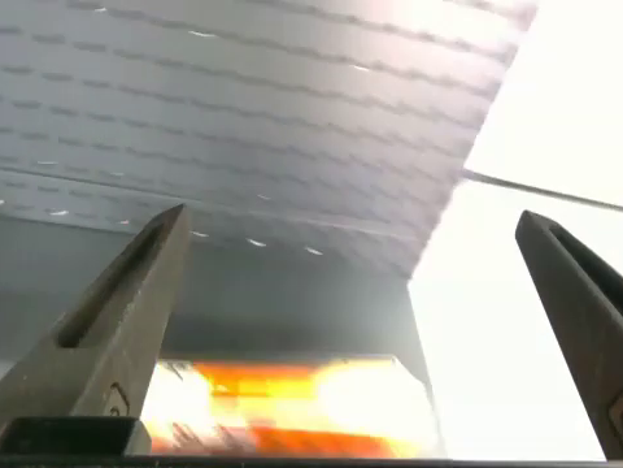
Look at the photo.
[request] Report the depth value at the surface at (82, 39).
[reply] About 27.1 centimeters
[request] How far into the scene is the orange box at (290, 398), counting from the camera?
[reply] About 24.6 centimeters
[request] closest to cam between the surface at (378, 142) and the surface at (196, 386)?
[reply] The surface at (196, 386)
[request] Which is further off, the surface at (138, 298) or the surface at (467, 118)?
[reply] The surface at (467, 118)
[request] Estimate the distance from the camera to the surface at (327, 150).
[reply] About 32.3 centimeters
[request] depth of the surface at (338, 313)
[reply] About 36.0 centimeters
